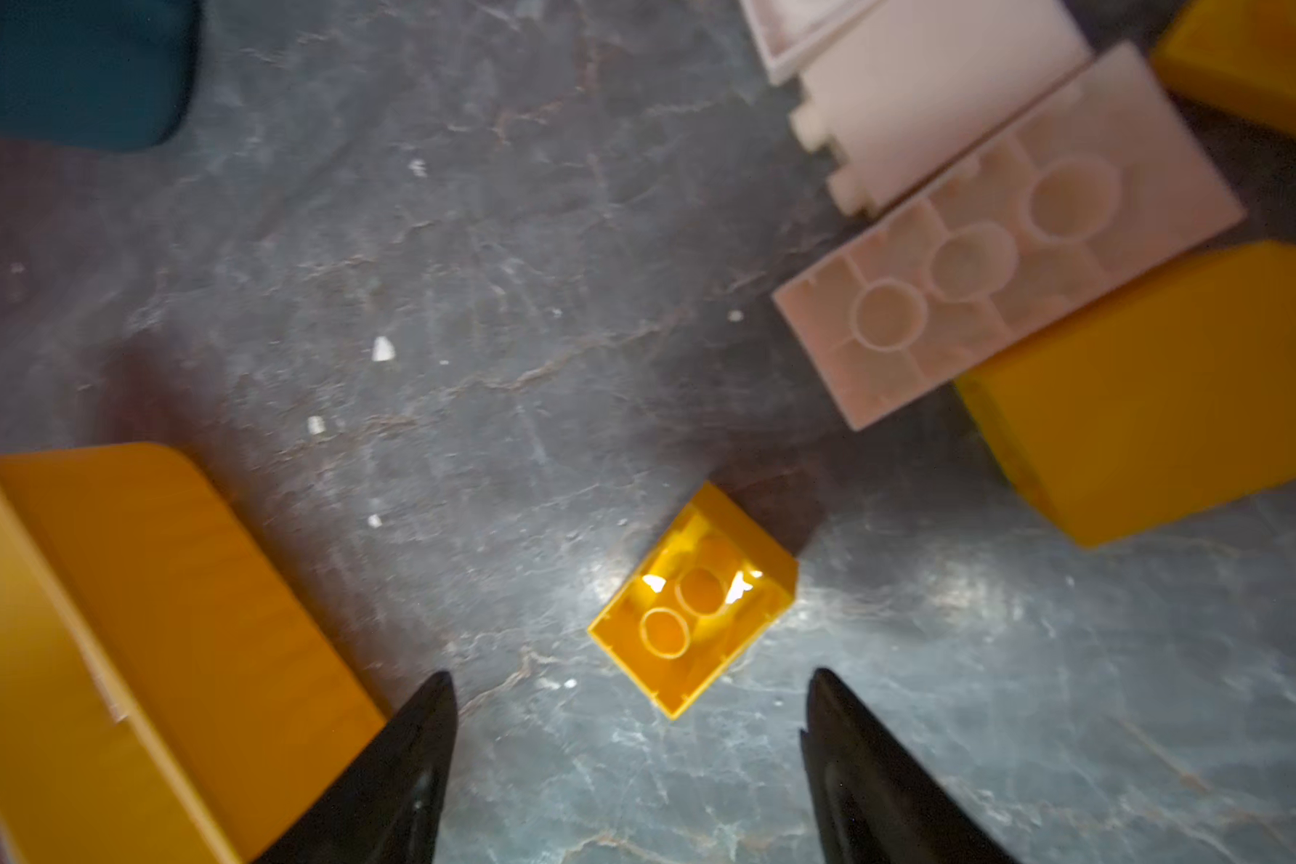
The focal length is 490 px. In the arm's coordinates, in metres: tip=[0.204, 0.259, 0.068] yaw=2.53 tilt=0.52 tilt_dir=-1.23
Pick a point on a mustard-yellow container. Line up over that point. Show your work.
Mustard-yellow container: at (156, 713)
Going straight down, the gripper lands at: (676, 610)
Error right in the picture: about -0.155 m
Error up in the picture: about -0.045 m
Picture right, in the arm's axes = (cos(yaw), sin(yaw)) = (cos(2.53), sin(2.53)) = (-0.819, 0.574)
Picture up, in the arm's axes = (-sin(yaw), cos(yaw)) = (-0.574, -0.819)
Move = error right * picture right + error up * picture up = -0.155 * (-0.819, 0.574) + (-0.045) * (-0.574, -0.819) = (0.153, -0.052) m
Target = tip + move = (0.204, 0.259) + (0.153, -0.052) = (0.357, 0.207) m
Length of the move = sqrt(0.153^2 + (-0.052)^2) = 0.162 m
Lined up before moving (within 0.02 m)? 0.162 >= 0.02, so no
